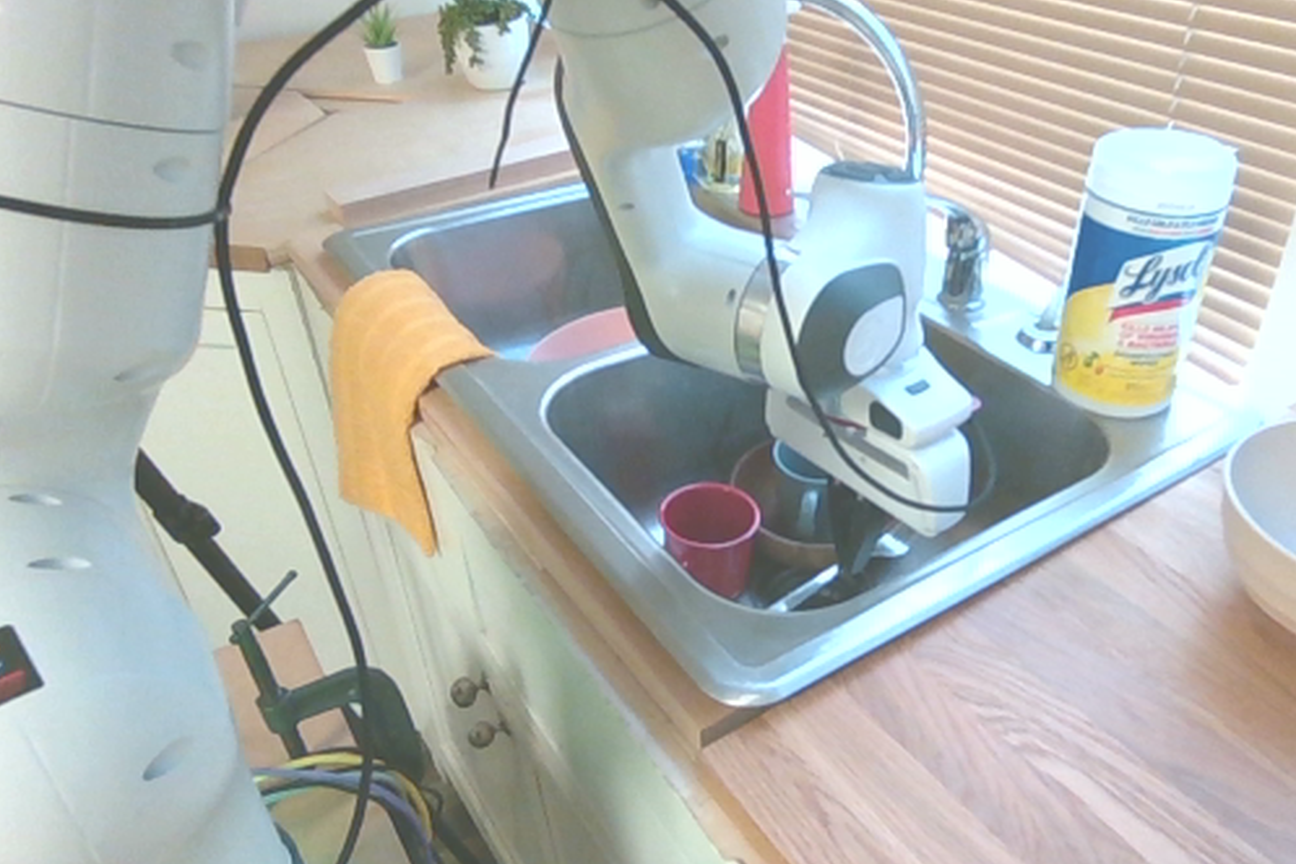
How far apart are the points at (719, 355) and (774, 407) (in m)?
0.20
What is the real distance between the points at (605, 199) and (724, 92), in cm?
16.0
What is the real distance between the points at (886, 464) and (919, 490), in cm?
4.1
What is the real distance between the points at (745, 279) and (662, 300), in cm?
6.2
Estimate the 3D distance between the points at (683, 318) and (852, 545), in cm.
28.0
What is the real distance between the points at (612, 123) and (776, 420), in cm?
39.1
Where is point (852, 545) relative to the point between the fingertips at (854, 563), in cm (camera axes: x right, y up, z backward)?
-0.5, 1.8, 2.6
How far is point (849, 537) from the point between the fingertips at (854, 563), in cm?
3.7
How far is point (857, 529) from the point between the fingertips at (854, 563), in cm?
5.2
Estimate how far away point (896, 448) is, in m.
0.73
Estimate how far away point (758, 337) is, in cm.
63.5
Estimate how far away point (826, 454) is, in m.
0.82
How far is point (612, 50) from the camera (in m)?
0.45
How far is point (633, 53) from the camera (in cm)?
44.6
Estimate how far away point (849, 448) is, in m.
0.80
